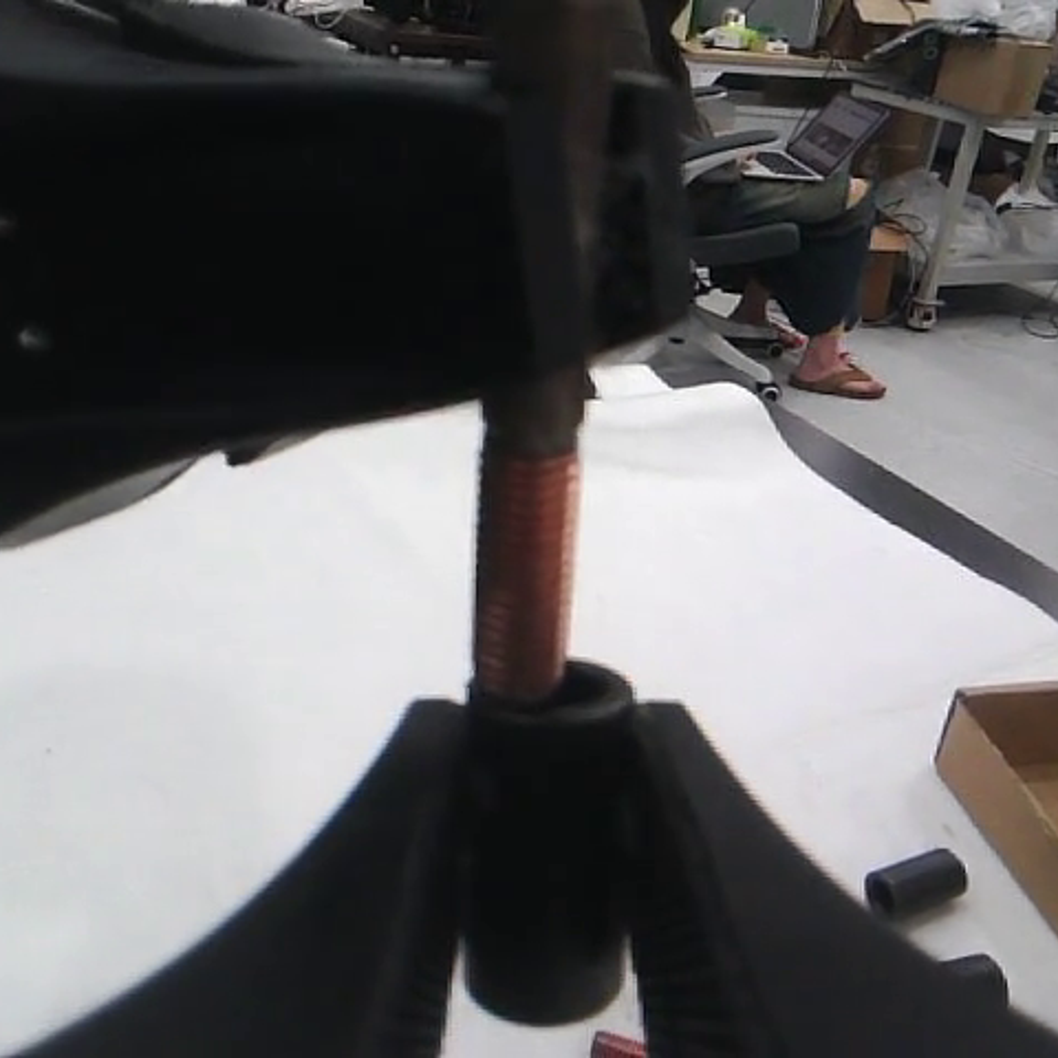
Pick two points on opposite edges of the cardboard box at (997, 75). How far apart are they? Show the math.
Actual size ~ 30.1 cm
Edges: (942, 66), (1042, 83)
Apparent size = sqrt((1042 - 942)**2 + (83 - 66)**2) = 101 px
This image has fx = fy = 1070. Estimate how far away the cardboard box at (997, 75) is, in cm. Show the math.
Depth = focal length * actual size / apparent size = 1070 * 30.1 / 101 = 318.9 cm
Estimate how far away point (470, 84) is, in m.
0.081
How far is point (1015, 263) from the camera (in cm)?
364.0
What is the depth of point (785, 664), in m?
0.524
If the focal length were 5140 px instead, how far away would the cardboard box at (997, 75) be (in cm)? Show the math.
Depth = focal length * actual size / apparent size = 5140 * 30.1 / 101 = 1531.8 cm
